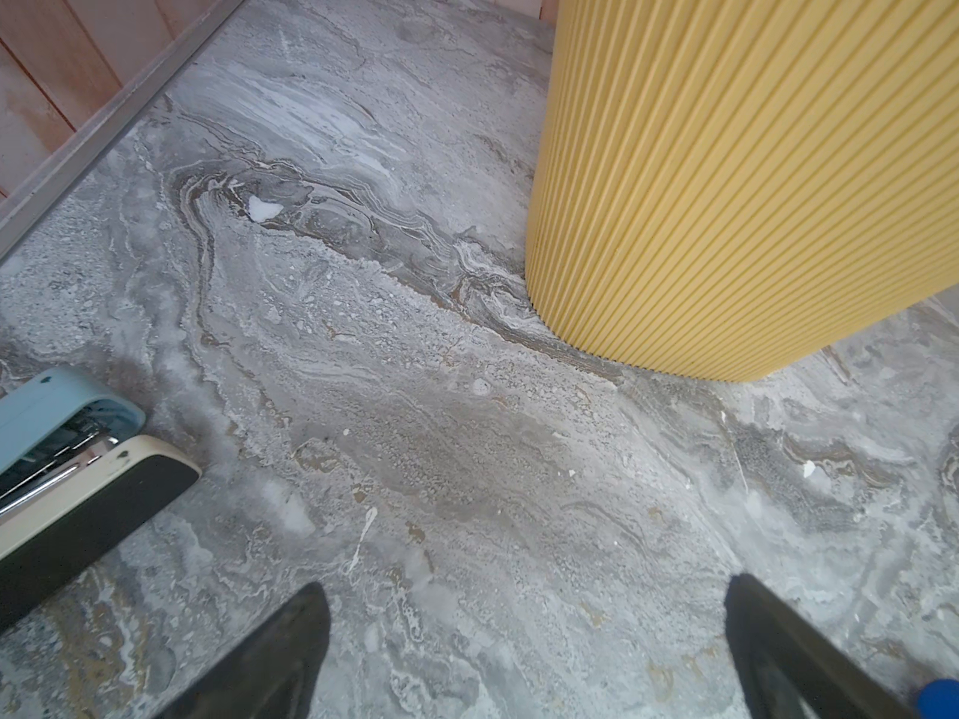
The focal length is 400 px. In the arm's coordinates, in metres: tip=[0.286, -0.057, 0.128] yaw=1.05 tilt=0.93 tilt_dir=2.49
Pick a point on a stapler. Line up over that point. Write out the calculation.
Stapler: pixel (65, 475)
Where the gripper would land: (480, 594)
Gap right in the picture ≈ -0.174 m
Gap up in the picture ≈ 0.043 m
Picture right, in the arm's axes = (cos(yaw), sin(yaw)) = (cos(1.05), sin(1.05)) = (0.498, 0.867)
Picture up, in the arm's axes = (-sin(yaw), cos(yaw)) = (-0.867, 0.498)
Move = gap right * picture right + gap up * picture up = -0.174 * (0.498, 0.867) + 0.043 * (-0.867, 0.498) = (-0.124, -0.129) m
New position = tip + move = (0.286, -0.057) + (-0.124, -0.129) = (0.162, -0.186) m
Distance to move = sqrt((-0.124)^2 + (-0.129)^2) = 0.179 m
Lined up before the move (within 0.02 m)? 0.179 >= 0.02, so no
